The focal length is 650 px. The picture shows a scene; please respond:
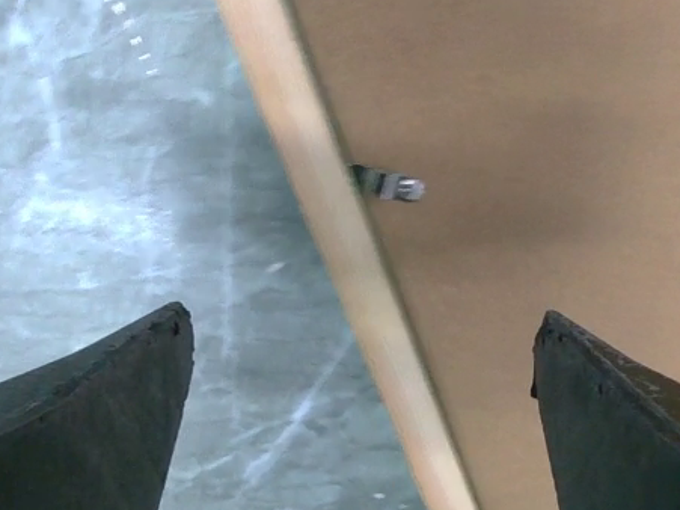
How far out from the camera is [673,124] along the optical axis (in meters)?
0.182

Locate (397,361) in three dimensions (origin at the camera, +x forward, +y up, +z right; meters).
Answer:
(0.202, -0.033, 0.018)

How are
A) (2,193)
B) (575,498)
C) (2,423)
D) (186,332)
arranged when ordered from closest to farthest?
(2,423)
(575,498)
(186,332)
(2,193)

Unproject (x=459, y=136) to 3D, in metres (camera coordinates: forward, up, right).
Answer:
(0.180, 0.033, 0.034)

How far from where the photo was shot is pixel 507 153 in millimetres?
182

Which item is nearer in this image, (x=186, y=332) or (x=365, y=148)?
(x=186, y=332)

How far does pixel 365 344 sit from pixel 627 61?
11.4 centimetres

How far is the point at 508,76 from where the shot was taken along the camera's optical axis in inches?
6.87

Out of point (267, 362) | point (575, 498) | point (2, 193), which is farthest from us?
point (267, 362)

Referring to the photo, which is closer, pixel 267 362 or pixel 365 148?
pixel 365 148

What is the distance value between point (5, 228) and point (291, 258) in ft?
0.269

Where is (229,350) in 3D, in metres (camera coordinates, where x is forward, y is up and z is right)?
(0.213, -0.031, -0.035)

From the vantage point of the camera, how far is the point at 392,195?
18.5 cm

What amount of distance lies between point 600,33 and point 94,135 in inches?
5.59

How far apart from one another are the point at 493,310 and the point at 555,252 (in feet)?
0.085

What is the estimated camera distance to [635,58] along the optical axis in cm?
17.4

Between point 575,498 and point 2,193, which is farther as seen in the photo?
point 2,193

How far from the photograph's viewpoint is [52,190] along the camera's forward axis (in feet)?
0.623

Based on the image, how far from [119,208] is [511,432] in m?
0.145

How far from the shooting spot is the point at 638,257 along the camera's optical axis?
197 mm

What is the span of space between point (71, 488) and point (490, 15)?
0.144 meters

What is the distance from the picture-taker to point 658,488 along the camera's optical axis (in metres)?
0.078

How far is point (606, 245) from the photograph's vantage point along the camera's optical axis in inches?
7.67
